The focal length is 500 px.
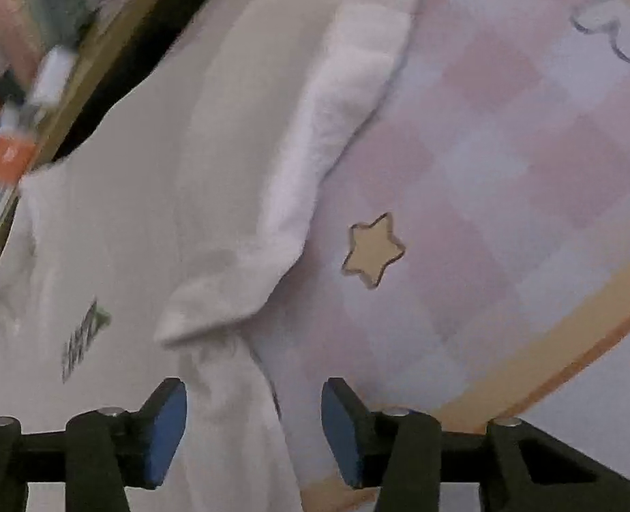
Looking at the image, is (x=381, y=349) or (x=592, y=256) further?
(x=381, y=349)

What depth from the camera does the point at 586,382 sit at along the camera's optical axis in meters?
0.117

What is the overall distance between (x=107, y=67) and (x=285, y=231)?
279 millimetres

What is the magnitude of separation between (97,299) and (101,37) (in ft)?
0.698

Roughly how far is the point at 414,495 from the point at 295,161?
14.7 centimetres

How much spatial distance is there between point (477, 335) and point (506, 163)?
53 millimetres

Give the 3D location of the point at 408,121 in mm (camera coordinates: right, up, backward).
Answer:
(35, 49, -179)

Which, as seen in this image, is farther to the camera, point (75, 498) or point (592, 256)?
point (592, 256)

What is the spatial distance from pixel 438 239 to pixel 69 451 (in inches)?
4.85

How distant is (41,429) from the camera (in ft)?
1.106

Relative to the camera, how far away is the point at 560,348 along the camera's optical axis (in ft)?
0.407

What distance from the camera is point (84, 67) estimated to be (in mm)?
369

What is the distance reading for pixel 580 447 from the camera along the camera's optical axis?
0.369ft

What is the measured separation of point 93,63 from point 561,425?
39.4 cm

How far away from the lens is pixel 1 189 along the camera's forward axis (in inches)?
16.83

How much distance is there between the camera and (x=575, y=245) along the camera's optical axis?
0.420 ft

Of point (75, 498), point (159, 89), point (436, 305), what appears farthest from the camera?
point (159, 89)

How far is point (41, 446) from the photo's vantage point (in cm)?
7.6

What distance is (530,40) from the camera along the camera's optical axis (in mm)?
150

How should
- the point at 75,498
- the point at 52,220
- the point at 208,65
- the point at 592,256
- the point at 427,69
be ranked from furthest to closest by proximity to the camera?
the point at 52,220
the point at 208,65
the point at 427,69
the point at 592,256
the point at 75,498

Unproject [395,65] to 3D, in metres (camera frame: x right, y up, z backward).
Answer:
(0.033, 0.074, -0.189)

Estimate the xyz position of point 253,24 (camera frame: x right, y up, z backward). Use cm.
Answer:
(-3.1, 13.1, -26.6)

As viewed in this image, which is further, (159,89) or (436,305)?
(159,89)
